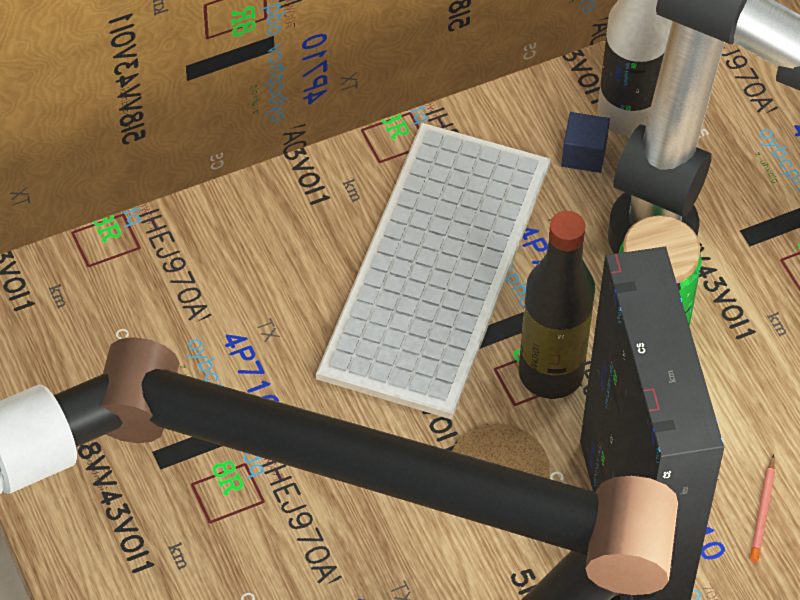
I want to know how far pixel (90, 147) is from the camera.
Answer: around 2.93 m
How far into the scene is the box at (652, 403), counting from the camera?
Answer: around 2.19 m
camera to the keyboard at (434, 271) distance pls
Answer: around 2.59 m
From the camera, how far is the bottle at (557, 313)?
Answer: around 2.42 m
Now find how far the keyboard at (434, 271) is from pixel (612, 394).
Answer: around 0.32 m
Which has the larger distance to the camera, pixel (698, 52) or pixel (792, 2)?
Answer: pixel (792, 2)
